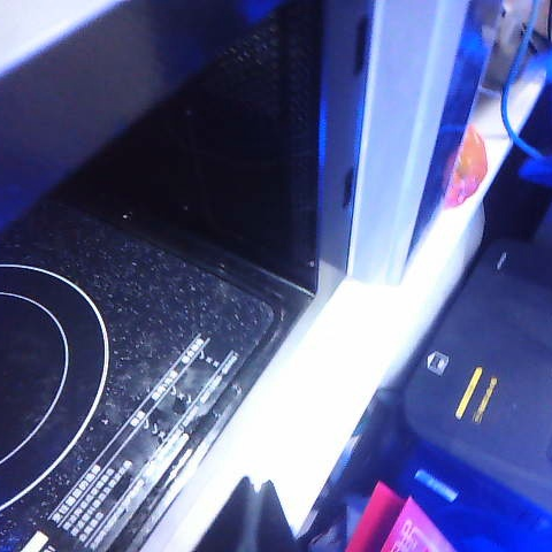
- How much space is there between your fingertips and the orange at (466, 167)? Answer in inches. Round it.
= 14
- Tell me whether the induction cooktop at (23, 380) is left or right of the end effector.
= left
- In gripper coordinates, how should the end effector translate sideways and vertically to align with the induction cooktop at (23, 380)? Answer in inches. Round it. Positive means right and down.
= (-5, 4)
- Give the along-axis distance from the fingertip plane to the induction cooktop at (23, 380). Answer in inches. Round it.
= 6
